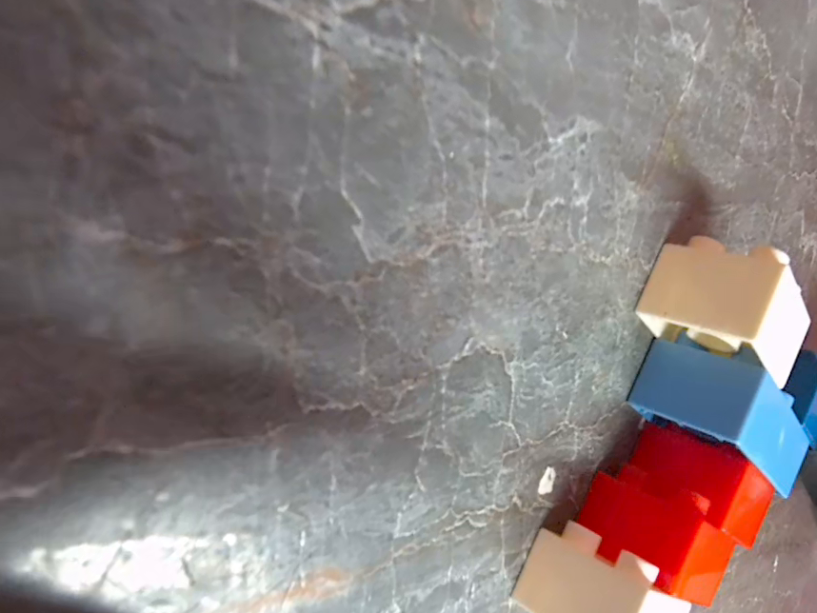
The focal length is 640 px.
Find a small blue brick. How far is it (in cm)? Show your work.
Location: (707, 390)
Edge pixels: (710, 437), (756, 357)
Size in pixels = √((756 − 710)² + (437 − 357)²) = 92 px
Physical size ≈ 2.2 cm
Distance = focal length × physical size ÷ size in pixels = 640 × 2.2 ÷ 92 = 15.3 cm
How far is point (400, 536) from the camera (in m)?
0.129
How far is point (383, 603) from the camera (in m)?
0.131
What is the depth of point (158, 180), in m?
0.079
